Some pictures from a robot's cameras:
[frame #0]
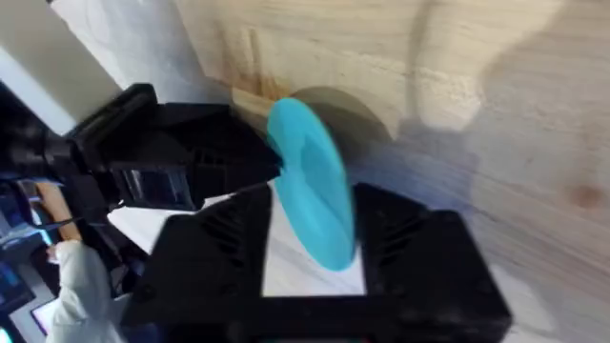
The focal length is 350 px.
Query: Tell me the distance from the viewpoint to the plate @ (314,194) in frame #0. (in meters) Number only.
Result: 0.226
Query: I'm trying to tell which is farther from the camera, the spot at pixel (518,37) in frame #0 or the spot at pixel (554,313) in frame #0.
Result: spot at pixel (554,313) in frame #0
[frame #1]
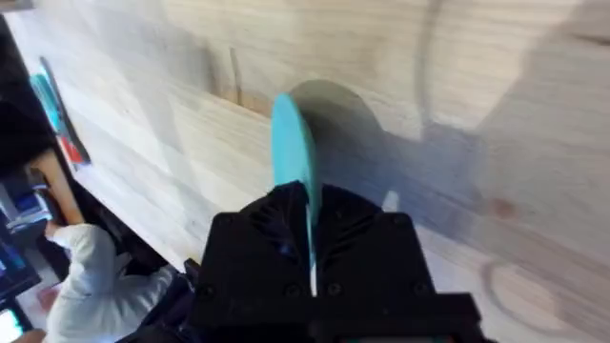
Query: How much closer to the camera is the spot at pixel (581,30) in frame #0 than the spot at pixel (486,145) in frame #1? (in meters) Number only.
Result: 0.041
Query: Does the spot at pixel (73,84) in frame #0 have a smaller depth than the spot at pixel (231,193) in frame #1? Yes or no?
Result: yes
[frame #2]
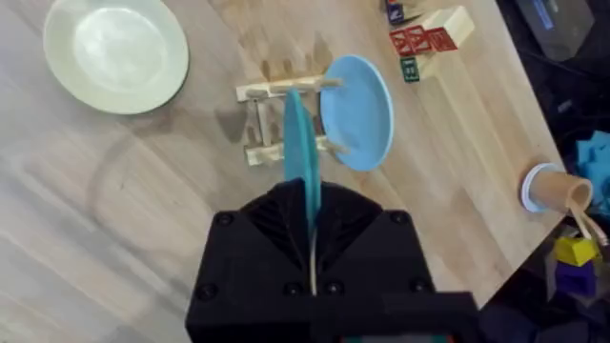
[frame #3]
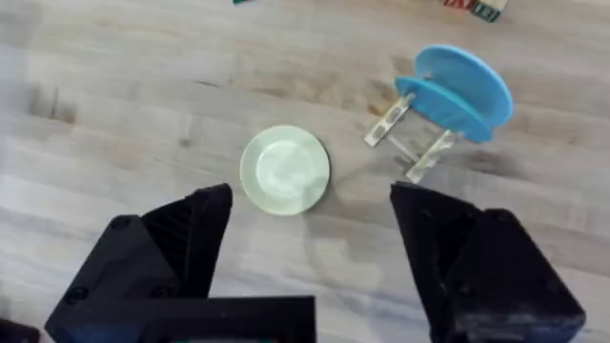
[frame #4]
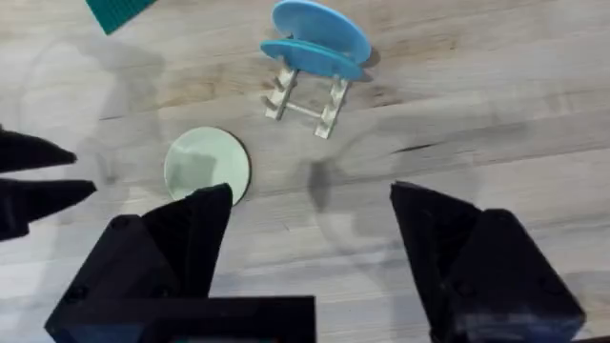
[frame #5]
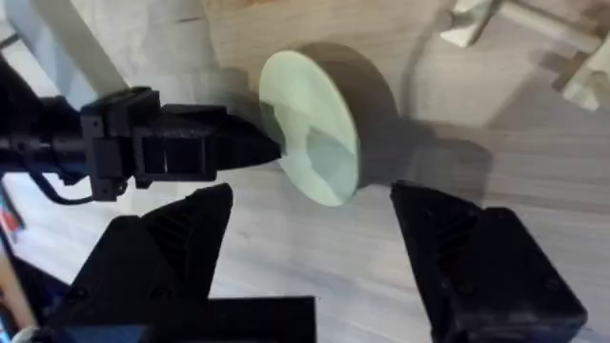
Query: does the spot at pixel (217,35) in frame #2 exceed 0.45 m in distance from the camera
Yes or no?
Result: no
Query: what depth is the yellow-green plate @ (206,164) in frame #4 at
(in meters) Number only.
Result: 0.457
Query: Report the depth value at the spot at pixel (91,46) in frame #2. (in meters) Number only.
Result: 0.305
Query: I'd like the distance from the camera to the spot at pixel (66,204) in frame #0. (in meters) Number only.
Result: 1.178
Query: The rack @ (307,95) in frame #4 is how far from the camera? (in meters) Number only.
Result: 0.447
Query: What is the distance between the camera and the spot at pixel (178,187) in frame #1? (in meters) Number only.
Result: 0.432
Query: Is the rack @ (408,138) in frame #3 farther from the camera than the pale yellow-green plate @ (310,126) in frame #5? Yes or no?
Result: yes
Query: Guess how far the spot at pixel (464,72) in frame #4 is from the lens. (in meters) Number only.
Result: 0.425
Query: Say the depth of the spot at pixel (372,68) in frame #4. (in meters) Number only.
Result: 0.437
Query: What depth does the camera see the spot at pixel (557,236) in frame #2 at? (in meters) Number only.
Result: 1.481
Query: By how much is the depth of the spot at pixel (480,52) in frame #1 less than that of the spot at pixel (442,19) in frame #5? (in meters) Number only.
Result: 0.047
